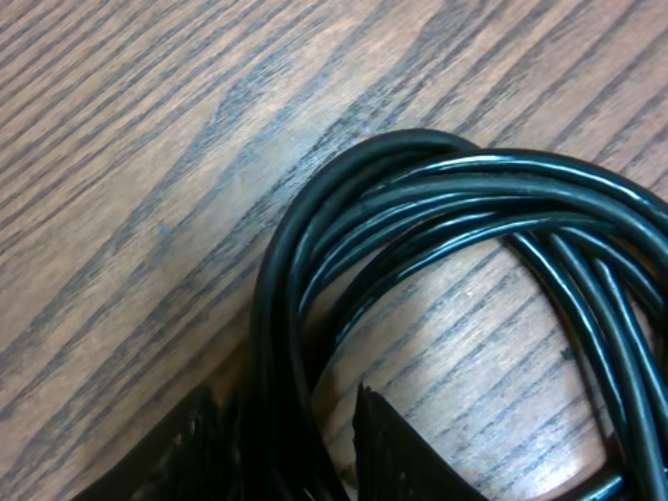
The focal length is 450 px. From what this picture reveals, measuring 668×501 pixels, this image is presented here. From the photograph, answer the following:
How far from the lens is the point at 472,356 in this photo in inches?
4.39

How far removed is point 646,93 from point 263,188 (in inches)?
3.78

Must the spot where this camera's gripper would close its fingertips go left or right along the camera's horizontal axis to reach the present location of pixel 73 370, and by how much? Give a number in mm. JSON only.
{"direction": "left", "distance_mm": 56}

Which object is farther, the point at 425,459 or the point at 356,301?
the point at 356,301

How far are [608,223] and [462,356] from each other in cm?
4.4

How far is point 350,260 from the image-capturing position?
0.349 ft

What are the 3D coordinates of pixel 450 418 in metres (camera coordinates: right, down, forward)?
(0.027, 0.040, 0.110)

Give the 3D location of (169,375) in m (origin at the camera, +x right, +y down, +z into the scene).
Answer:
(-0.041, 0.031, 0.109)

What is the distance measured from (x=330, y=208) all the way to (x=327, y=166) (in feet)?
0.04

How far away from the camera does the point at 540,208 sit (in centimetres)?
10.7

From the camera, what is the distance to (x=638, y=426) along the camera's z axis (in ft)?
0.35

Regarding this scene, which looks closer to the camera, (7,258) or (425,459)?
(425,459)

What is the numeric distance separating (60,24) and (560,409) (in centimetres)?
15.9

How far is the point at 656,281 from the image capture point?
0.361 feet

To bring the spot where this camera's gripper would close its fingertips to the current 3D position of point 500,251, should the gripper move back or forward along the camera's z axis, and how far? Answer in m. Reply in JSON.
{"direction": "forward", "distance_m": 0.018}

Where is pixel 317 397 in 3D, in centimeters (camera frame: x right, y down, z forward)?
(-0.4, 3.6, 10.9)

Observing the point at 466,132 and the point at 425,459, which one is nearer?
the point at 425,459

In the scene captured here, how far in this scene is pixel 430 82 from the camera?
0.12 meters

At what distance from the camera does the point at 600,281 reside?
110mm

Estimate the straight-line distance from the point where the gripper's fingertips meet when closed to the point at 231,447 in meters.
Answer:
0.02

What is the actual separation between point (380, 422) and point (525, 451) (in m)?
0.05

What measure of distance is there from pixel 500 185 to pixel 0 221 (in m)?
0.12

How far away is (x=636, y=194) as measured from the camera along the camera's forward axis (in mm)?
106

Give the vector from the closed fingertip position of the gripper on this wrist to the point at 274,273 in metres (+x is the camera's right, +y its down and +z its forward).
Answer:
(-0.003, -0.029, 0.005)

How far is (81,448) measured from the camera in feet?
0.35
